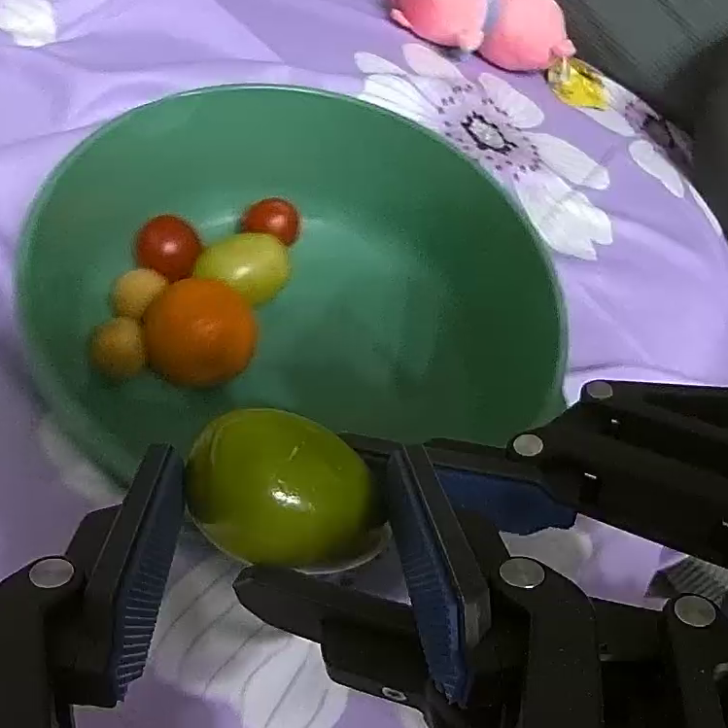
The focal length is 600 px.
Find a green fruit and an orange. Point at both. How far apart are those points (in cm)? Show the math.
Green fruit: at (282, 499), depth: about 10.5 cm
Orange: at (201, 330), depth: about 22.5 cm
Difference in the image plane: about 4.1 cm
Depth difference = 22.5 - 10.5 = 12.0 cm
Straight-line distance = sqrt(difference in the image plane^2 + depth difference^2) = sqrt(4.1^2 + 12.0^2) = 12.7 cm
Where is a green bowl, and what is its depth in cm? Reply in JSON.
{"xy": [507, 261], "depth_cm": 24.8}
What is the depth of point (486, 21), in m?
0.491
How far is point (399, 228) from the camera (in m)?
0.297
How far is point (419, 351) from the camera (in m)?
0.280
